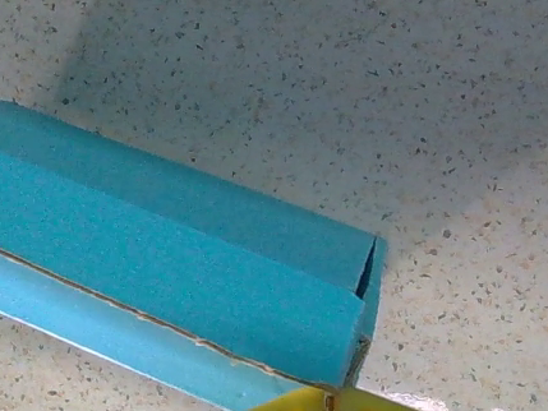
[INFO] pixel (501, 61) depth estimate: 21.4 centimetres
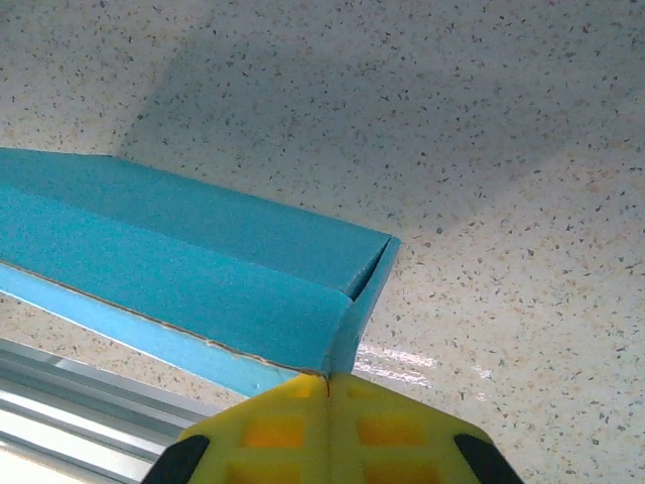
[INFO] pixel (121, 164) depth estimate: 24.3 centimetres
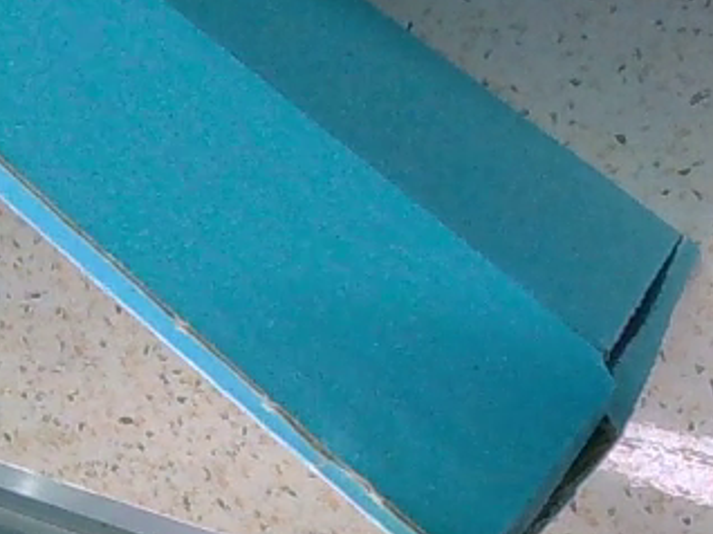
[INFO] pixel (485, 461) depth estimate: 9.2 centimetres
